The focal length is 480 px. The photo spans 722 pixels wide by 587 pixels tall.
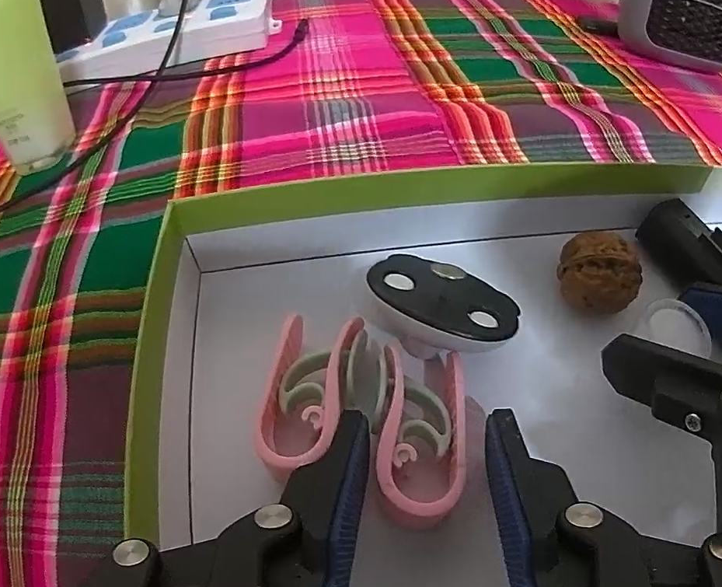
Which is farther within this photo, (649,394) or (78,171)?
(78,171)

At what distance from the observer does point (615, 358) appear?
0.400 ft

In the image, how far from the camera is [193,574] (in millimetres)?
68

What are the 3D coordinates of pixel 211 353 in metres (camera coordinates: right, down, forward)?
(-0.048, 0.019, 0.147)

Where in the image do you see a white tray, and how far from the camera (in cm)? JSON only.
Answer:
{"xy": [170, 319], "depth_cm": 13.2}

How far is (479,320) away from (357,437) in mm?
49

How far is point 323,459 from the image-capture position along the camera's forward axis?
9.5 centimetres

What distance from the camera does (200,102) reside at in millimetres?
245

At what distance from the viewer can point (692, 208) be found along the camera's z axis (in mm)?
166

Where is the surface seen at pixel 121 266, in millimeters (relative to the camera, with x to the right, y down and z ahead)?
(-95, -11, 173)

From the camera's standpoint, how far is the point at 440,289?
0.451 feet

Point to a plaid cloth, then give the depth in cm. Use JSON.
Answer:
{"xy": [349, 117], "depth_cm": 22.5}

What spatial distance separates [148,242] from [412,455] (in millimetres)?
134

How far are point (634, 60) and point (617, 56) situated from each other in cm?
1.5

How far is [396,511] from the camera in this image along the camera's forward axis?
0.102 metres

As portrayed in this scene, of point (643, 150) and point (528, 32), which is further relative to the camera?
point (528, 32)

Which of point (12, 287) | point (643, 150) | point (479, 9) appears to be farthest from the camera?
point (479, 9)

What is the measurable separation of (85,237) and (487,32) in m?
0.291

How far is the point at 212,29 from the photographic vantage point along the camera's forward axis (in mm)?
270
